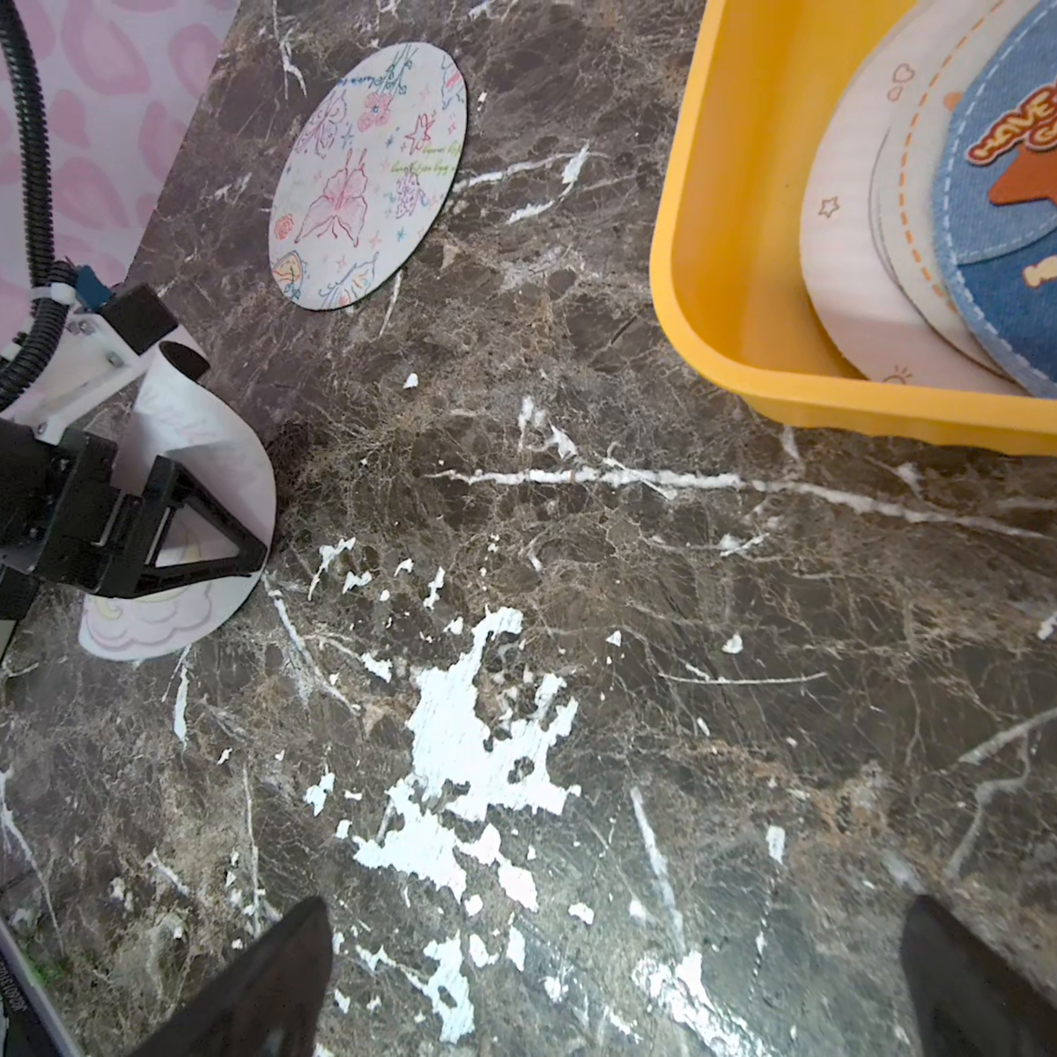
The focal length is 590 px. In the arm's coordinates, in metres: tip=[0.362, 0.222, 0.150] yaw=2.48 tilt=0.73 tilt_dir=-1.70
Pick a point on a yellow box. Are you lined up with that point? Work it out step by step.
Yellow box: pixel (779, 53)
Going straight down, the gripper lands at: (781, 730)
Offset right in the picture ≈ 0.010 m
Offset up in the picture ≈ 0.261 m
Picture right, in the arm's axes = (cos(yaw), sin(yaw)) = (cos(2.48), sin(2.48)) = (-0.789, 0.614)
Picture up, in the arm's axes = (-sin(yaw), cos(yaw)) = (-0.614, -0.789)
Move = offset right · picture right + offset up · picture up = 0.010 · (-0.789, 0.614) + 0.261 · (-0.614, -0.789) = (-0.168, -0.200) m
Goal = tip + move = (0.362, 0.222) + (-0.168, -0.200) = (0.194, 0.022) m
Length of the move = √((-0.168)² + (-0.200)²) = 0.261 m
Lined up (within 0.02 m)? 0.261 ≥ 0.02, so no
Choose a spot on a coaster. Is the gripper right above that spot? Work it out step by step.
Coaster: pixel (373, 159)
Going straight down, the gripper lands at: (781, 730)
Offset right in the picture ≈ -0.254 m
Offset up in the picture ≈ 0.320 m
Picture right, in the arm's axes = (cos(yaw), sin(yaw)) = (cos(2.48), sin(2.48)) = (-0.789, 0.614)
Picture up, in the arm's axes = (-sin(yaw), cos(yaw)) = (-0.614, -0.789)
Move = offset right · picture right + offset up · picture up = -0.254 · (-0.789, 0.614) + 0.320 · (-0.614, -0.789) = (0.004, -0.408) m
Goal = tip + move = (0.362, 0.222) + (0.004, -0.408) = (0.366, -0.186) m
Length of the move = √(0.004² + (-0.408)²) = 0.408 m
Lined up (within 0.02 m)? 0.408 ≥ 0.02, so no
